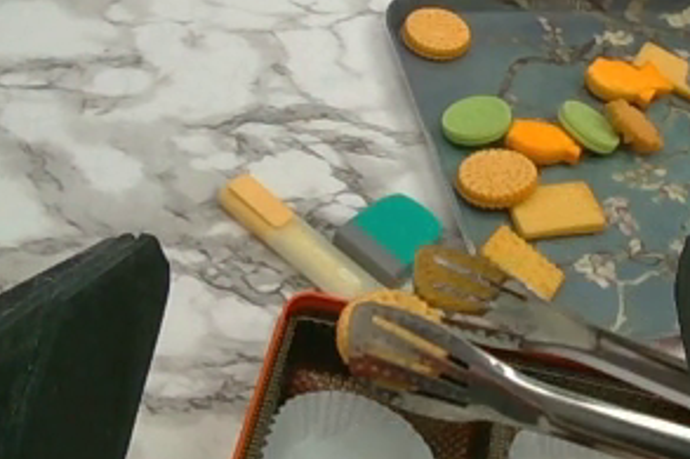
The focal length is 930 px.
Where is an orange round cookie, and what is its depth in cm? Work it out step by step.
Location: (495, 177)
Edge pixels: (458, 178), (538, 178)
Apparent size = 538 - 458 = 80 px
Real size: about 4.8 cm
Distance = focal length * real size / apparent size = 930 * 4.8 / 80 = 55.8 cm
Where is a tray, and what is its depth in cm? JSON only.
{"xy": [538, 38], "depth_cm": 68.6}
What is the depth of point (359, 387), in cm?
43.8
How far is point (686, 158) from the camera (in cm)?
62.4
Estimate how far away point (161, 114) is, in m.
0.56
